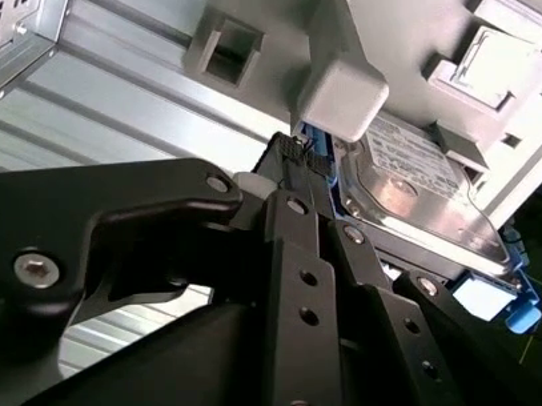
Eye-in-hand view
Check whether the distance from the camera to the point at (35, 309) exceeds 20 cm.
no

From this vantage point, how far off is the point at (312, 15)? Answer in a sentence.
Relative to the camera, the point at (312, 15) sits at a depth of 32.7 cm.

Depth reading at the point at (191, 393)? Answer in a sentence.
The estimated depth of the point at (191, 393) from the camera is 7.0 cm.

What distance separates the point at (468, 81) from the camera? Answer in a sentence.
Looking through the camera, the point at (468, 81) is about 33.3 cm away.

